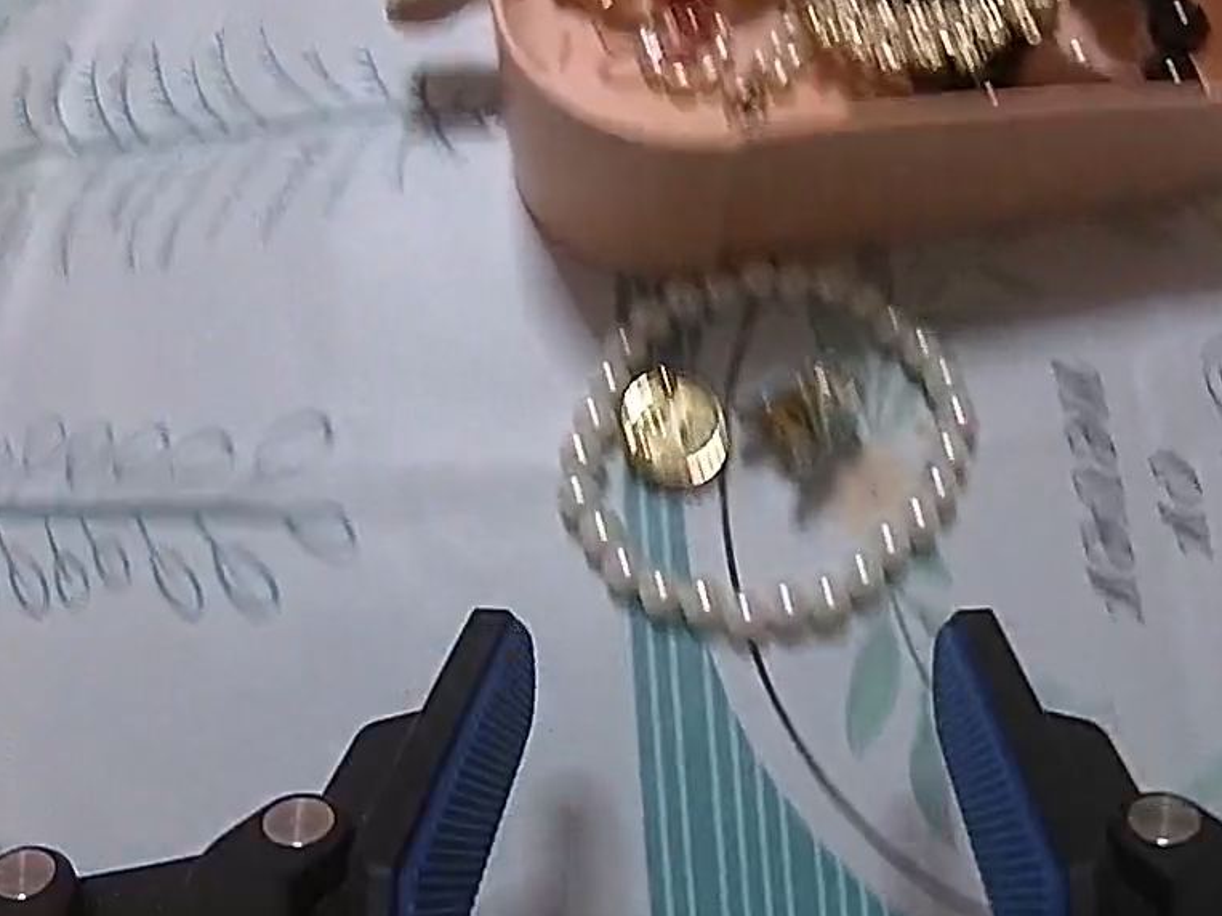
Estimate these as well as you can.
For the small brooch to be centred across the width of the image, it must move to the left.
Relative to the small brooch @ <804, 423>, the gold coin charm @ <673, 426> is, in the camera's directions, 0.024 metres to the left, 0.000 metres down and 0.006 metres back.
